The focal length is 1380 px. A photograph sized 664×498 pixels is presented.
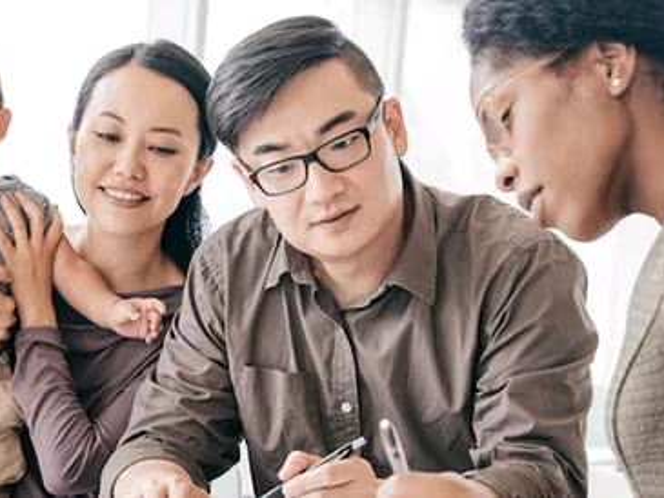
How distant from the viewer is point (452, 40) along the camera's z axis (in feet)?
11.2

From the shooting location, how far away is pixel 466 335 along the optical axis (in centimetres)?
163

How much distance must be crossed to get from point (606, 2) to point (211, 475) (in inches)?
36.1

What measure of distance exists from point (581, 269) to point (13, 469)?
2.62 ft

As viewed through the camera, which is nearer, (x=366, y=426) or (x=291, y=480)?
(x=291, y=480)

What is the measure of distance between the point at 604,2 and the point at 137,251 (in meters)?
0.96

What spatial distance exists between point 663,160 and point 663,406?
0.70 ft

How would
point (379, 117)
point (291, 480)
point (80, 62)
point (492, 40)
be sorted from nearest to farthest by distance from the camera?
point (492, 40), point (291, 480), point (379, 117), point (80, 62)

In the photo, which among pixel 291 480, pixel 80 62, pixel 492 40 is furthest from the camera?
pixel 80 62

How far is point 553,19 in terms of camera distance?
44.6 inches

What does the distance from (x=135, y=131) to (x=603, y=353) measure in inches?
86.2

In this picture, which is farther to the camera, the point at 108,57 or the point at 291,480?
the point at 108,57

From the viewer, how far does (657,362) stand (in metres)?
0.99

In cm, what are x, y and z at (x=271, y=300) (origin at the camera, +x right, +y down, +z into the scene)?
(-8, 7, 174)

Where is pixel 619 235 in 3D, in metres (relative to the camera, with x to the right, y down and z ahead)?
(0.78, -0.04, 3.79)

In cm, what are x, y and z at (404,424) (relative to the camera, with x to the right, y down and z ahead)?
(9, 21, 167)

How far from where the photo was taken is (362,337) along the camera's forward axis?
1.69 m

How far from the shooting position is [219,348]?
1.75m

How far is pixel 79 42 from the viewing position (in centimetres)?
276

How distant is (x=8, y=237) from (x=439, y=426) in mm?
676

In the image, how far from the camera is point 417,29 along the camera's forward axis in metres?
3.35

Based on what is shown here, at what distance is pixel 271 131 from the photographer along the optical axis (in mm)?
1612

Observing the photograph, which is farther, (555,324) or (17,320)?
(17,320)
